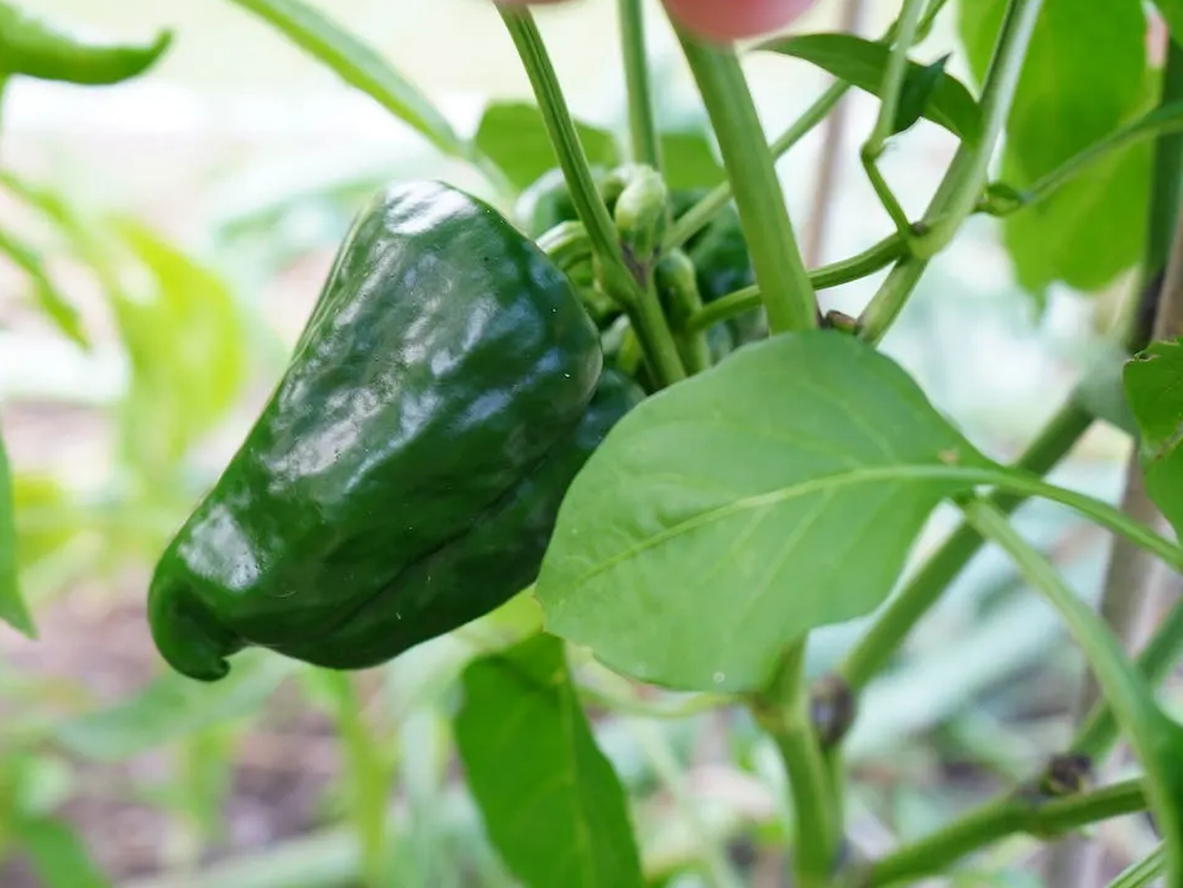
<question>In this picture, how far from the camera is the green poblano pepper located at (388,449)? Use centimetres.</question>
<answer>29.4 centimetres.</answer>
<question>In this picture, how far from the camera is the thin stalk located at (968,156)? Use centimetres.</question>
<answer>28.0 centimetres.</answer>
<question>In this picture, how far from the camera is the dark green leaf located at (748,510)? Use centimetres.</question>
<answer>26.4 centimetres.</answer>
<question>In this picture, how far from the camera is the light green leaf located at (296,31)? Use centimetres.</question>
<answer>35.9 centimetres.</answer>
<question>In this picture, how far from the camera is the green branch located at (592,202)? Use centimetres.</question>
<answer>28.5 centimetres.</answer>
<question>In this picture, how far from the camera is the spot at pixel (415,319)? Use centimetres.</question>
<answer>29.7 centimetres.</answer>
